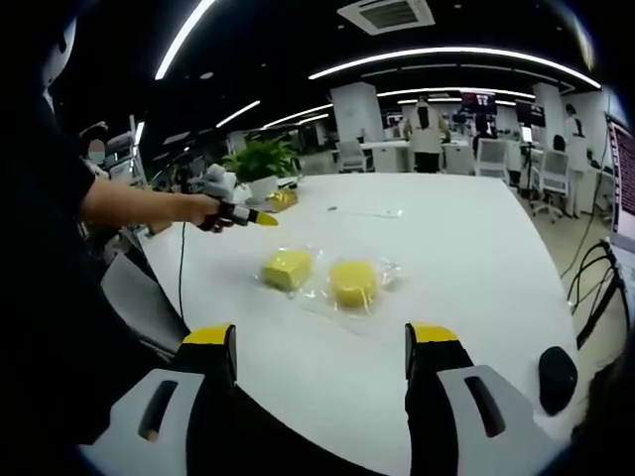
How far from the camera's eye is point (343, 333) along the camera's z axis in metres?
0.287

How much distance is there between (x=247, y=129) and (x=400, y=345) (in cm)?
624.1

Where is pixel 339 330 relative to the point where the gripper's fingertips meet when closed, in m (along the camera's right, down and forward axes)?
(0.019, 0.089, 0.165)

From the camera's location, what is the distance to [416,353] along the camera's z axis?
7.3cm

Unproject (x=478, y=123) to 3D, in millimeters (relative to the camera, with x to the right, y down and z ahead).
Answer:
(2123, -1498, 1890)

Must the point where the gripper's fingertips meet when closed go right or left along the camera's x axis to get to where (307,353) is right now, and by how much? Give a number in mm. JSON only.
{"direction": "left", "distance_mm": 29}

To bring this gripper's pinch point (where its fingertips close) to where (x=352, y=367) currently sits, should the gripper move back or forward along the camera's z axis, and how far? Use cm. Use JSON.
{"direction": "forward", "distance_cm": 10.3}

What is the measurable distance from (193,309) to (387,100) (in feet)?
21.648

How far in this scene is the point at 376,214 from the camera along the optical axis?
0.658 metres

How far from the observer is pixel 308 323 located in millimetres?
318

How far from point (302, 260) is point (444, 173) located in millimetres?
3108

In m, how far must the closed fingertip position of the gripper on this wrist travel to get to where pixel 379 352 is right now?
0.168

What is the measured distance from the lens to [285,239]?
2.056ft

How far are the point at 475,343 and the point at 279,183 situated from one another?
136.7 centimetres

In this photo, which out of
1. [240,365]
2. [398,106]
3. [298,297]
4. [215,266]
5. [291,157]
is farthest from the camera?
[398,106]

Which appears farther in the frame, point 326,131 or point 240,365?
point 326,131

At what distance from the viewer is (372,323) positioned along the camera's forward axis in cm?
29.0

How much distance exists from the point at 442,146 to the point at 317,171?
344.2 centimetres

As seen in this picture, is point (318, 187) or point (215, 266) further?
point (318, 187)

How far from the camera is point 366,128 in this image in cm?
507.7

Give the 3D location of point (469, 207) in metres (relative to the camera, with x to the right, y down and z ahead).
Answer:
(0.495, -0.092, 0.560)

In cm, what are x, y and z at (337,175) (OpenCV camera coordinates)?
(12.2, -40.7, 136.5)

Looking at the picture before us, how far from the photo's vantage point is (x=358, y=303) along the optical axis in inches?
13.09

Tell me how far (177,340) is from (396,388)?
0.360 metres

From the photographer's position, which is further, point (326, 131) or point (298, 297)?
point (326, 131)

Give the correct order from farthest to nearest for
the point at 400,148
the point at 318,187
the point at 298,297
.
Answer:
the point at 400,148, the point at 318,187, the point at 298,297

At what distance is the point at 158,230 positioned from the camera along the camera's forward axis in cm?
114.2
